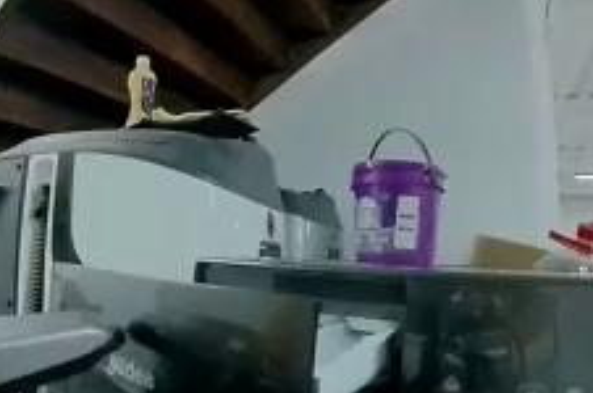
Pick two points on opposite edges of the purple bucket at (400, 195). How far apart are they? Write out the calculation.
True span ≈ 14.5 cm
Edges: (355, 197), (442, 197)
Span in the image = 442 - 355 = 87 px
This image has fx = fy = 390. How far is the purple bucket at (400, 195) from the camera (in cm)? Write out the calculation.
Distance from the camera = focal length * true span / span in the image = 390 * 14.5 / 87 = 65.0 cm
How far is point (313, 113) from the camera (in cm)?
185.4
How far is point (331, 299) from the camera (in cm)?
29.2
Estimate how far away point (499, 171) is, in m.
1.538
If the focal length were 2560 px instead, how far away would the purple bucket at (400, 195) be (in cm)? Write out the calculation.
Distance from the camera = focal length * true span / span in the image = 2560 * 14.5 / 87 = 426.7 cm
